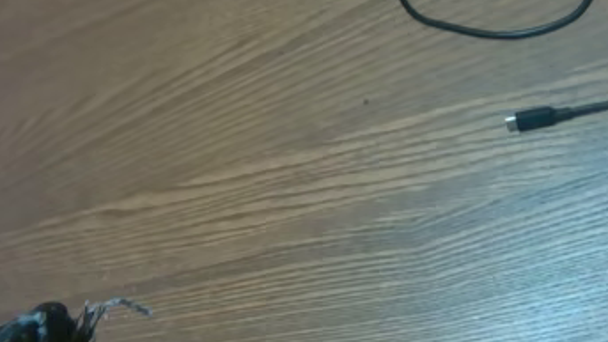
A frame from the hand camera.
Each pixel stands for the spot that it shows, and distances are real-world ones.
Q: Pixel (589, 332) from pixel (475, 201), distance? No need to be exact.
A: 101 millimetres
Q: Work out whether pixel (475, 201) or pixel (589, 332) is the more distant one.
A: Pixel (475, 201)
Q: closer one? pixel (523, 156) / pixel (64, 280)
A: Pixel (523, 156)
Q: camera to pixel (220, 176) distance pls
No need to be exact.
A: 471 millimetres
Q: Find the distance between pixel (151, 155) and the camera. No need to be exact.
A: 515 millimetres
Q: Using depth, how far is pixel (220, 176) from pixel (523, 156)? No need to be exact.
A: 236 millimetres
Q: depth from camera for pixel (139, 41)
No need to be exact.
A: 575 millimetres
